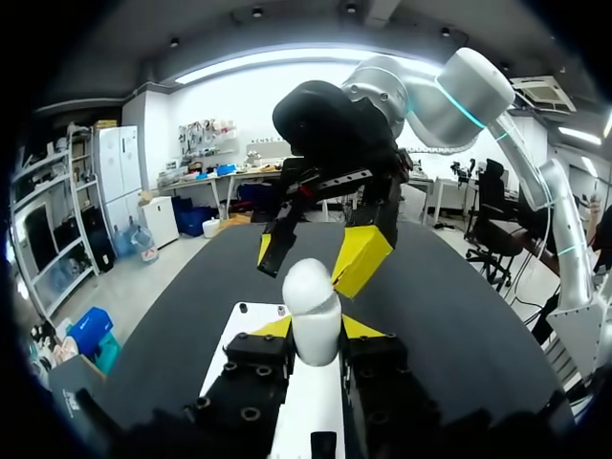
**Length of the straight line joining pixel <306, 407> and pixel <273, 231> in centimetres? Roughly is fine. Answer in JSON.**
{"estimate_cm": 18}

**depth from camera for pixel <152, 283>
Report lengths in centimetres. Roughly is fine. Answer in JSON.**
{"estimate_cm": 145}

**Which of pixel <393, 191> or pixel <273, 231> is the shorter distance from the camera? Answer in JSON.**
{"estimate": "pixel <393, 191>"}

**From where this photo was taken, how far away is pixel <306, 407> in centimetres? Roughly is fine. Answer in JSON.**
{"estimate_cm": 15}

